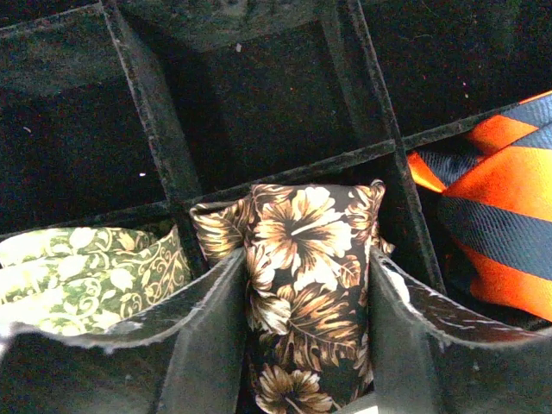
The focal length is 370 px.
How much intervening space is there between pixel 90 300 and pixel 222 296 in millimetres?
36

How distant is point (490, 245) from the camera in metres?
0.12

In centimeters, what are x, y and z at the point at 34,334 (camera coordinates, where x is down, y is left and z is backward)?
(1.3, 2.4, -3.9)

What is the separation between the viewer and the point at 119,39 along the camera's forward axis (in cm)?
13.4

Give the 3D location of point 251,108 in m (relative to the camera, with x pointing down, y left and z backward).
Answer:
(-0.048, 0.012, -0.183)

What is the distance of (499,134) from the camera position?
4.80 inches

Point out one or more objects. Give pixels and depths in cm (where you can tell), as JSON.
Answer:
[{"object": "black box", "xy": [154, 138], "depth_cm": 13.6}, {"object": "rolled brown floral tie", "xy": [309, 215]}]

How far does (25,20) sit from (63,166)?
7.1cm

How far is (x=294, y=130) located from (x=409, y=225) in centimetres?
7.6

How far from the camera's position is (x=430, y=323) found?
0.236 feet

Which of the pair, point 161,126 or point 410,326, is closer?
point 410,326

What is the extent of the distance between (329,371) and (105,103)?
15.9cm

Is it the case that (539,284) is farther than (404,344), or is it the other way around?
(539,284)

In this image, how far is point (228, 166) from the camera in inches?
7.26

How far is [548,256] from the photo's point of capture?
0.11m

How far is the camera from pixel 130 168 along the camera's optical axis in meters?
0.19

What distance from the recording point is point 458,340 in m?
0.06

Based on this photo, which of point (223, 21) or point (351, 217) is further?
point (223, 21)
